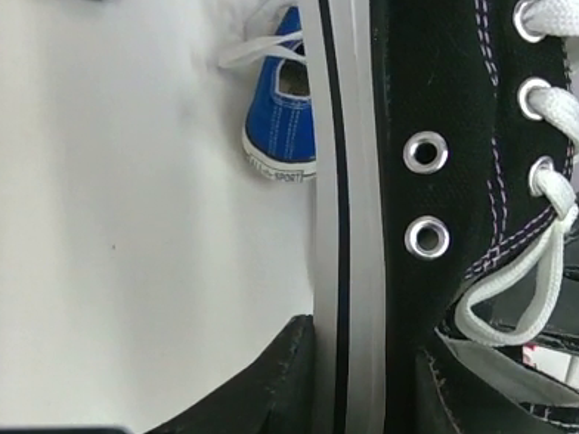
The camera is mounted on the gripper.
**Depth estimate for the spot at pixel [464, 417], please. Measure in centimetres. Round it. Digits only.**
8

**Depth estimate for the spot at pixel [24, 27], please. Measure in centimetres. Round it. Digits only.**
36

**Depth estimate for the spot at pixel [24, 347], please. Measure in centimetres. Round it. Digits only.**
30

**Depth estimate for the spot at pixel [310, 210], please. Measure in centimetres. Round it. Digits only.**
45

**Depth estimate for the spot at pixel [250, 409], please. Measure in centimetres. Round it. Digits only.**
9

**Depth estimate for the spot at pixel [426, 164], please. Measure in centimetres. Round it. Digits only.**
12

